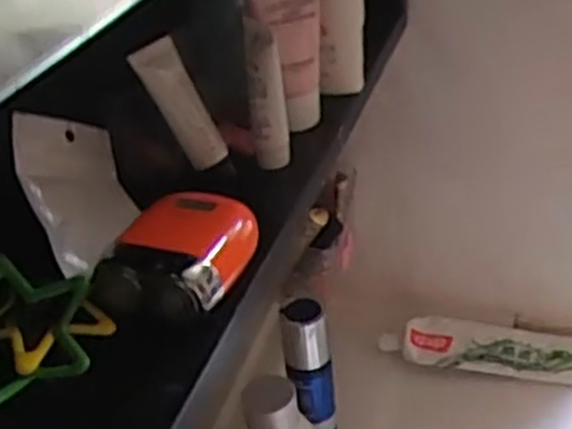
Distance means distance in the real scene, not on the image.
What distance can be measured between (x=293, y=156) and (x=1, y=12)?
93.1cm

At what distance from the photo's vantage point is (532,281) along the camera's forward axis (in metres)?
0.721

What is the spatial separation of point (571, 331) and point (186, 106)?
47.4 cm

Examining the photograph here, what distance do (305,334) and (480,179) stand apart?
0.241m

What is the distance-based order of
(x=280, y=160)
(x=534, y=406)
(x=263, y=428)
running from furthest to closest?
(x=534, y=406) > (x=263, y=428) > (x=280, y=160)

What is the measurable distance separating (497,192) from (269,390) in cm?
29.4

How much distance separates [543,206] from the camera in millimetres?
698

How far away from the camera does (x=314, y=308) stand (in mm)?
578

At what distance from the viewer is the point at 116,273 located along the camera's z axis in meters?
0.308

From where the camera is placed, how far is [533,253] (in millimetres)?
714

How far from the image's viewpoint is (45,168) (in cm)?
35.0

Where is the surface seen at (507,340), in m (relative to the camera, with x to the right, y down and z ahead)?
(0.194, 0.109, 0.707)

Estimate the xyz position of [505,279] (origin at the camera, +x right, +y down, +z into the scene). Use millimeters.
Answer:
(197, 58, 725)

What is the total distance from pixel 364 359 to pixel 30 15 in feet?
2.474

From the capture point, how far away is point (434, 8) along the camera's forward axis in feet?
2.085

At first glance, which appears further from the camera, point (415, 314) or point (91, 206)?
point (415, 314)

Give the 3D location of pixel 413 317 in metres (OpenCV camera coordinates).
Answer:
(0.116, 0.093, 0.737)

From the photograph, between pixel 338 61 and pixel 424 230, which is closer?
pixel 338 61

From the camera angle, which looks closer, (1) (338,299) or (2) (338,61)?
(2) (338,61)

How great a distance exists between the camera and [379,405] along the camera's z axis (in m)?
0.666

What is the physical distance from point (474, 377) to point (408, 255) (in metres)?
0.119

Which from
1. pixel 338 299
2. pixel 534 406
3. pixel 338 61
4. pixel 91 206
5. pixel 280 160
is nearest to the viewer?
pixel 91 206

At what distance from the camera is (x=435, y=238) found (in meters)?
0.720
